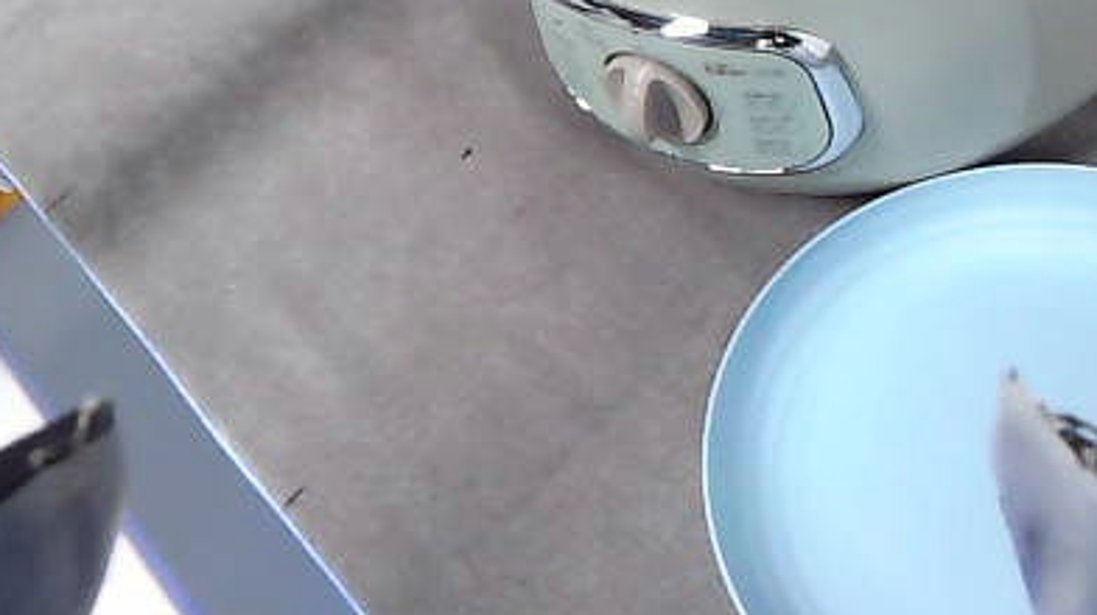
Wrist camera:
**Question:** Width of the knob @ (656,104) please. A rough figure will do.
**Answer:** I'd put it at 33mm.

